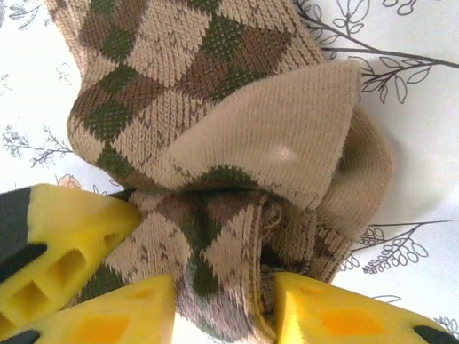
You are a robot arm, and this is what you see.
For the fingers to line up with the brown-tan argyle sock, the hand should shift 0.4 cm to the left.
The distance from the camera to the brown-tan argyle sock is 10.3 cm.
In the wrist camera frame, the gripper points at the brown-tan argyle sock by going up.
